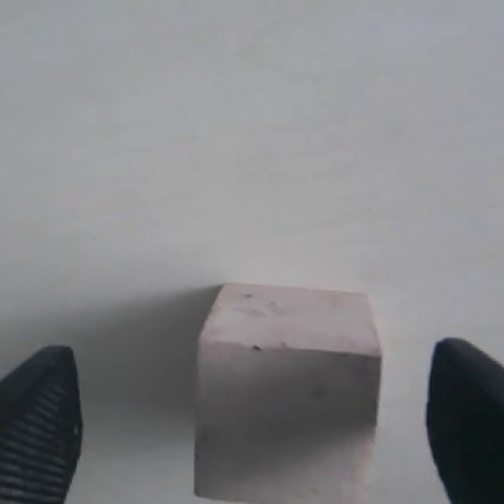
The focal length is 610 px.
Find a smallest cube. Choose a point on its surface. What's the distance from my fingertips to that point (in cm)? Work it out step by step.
Where the fingertips would meet: at (254, 389), depth ~ 12.0 cm
Smallest cube: at (286, 397), depth ~ 13.5 cm
Ahead = object depth - fingertip depth = 13.5 - 12.0 = 1.5 cm
Right of the fingertips ~ 0.7 cm
Down from the fingertips ~ 0.6 cm
Straight-line distance = sqrt(ahead**2 + right**2 + down**2) = sqrt(1.5**2 + 0.7**2 + 0.6**2) = 1.8 cm
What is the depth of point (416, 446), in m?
0.18
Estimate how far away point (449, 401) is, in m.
0.11
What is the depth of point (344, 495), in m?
0.14
